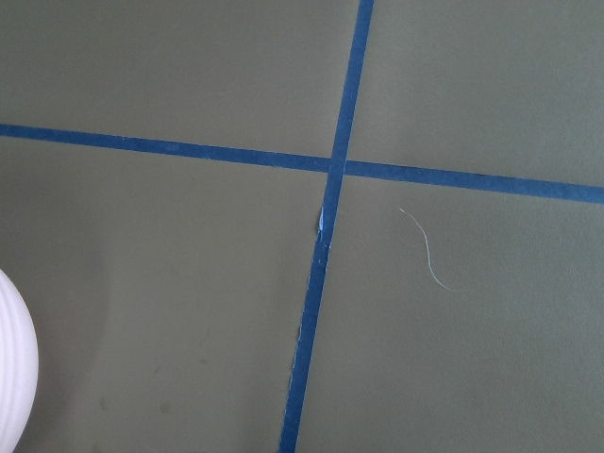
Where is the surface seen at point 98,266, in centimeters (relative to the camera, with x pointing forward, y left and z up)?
(30.7, 14.4, -2.9)

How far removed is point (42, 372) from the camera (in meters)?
0.298

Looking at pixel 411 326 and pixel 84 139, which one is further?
pixel 84 139

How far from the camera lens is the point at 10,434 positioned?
0.234m

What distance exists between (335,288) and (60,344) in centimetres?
19.4

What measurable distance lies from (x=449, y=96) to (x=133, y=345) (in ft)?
0.874

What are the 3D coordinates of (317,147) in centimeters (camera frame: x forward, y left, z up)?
(29.6, -1.0, 5.3)

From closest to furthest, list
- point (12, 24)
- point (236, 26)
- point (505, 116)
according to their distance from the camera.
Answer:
point (505, 116)
point (236, 26)
point (12, 24)

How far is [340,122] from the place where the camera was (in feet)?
0.973

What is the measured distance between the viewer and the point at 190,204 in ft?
0.998

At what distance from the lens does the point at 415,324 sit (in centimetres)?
26.2

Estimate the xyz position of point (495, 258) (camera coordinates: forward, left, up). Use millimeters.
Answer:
(262, -116, -20)

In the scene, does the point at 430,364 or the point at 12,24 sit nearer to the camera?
the point at 430,364

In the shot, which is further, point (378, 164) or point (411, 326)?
point (378, 164)

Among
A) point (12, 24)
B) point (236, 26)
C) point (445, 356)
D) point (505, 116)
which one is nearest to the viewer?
point (445, 356)

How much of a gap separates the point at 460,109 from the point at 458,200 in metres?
0.061

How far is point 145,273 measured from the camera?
0.300 m

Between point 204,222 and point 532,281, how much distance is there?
210 mm

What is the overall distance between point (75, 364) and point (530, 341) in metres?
0.289

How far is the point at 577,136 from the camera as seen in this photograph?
0.267m

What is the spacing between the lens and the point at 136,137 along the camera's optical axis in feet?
1.060

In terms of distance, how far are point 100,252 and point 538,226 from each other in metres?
0.289

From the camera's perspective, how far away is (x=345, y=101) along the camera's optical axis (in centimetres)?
29.9
